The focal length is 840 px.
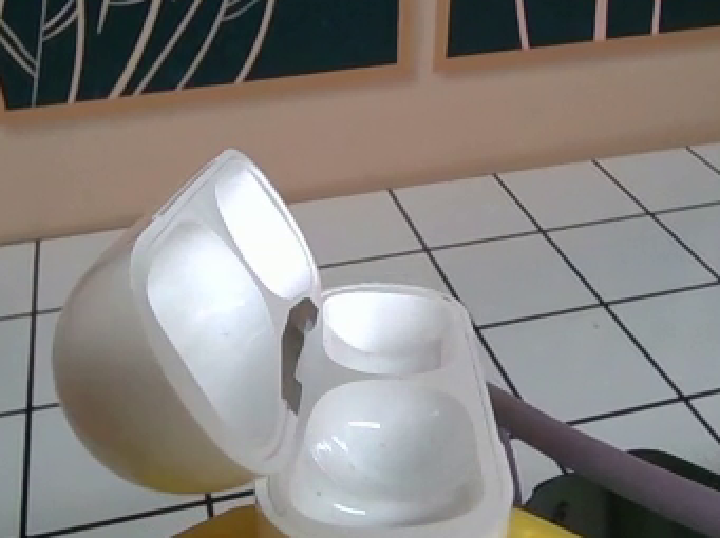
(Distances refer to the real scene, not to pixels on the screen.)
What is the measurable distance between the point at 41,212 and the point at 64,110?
0.296 ft

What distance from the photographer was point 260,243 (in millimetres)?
97

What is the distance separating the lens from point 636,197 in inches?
28.75

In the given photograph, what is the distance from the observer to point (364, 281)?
63.1 centimetres

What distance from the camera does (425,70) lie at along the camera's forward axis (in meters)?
0.70

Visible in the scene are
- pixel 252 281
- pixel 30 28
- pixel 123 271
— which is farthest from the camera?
pixel 30 28

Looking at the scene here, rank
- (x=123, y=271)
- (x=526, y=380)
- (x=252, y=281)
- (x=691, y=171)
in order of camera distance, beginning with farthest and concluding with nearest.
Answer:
(x=691, y=171) → (x=526, y=380) → (x=252, y=281) → (x=123, y=271)

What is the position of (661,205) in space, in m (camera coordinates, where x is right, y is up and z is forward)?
(0.259, 0.054, 0.720)

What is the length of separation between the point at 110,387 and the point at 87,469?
0.45 metres

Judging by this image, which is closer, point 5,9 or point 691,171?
point 5,9

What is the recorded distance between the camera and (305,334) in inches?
3.65

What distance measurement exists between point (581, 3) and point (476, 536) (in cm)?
71.1

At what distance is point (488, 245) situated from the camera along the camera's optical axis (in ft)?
2.19

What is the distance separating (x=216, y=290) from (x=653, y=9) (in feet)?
2.44

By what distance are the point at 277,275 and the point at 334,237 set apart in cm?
58.2

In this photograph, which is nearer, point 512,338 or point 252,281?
point 252,281

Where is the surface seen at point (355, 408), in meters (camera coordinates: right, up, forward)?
(0.000, -0.013, 0.079)

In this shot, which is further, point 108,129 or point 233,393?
point 108,129

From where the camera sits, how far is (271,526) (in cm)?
6.5

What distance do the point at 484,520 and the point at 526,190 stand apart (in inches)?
27.30

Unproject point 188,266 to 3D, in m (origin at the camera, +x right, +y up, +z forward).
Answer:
(-0.015, 0.000, 0.073)

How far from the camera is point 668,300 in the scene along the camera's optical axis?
61.2 cm

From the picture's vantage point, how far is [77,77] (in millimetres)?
616
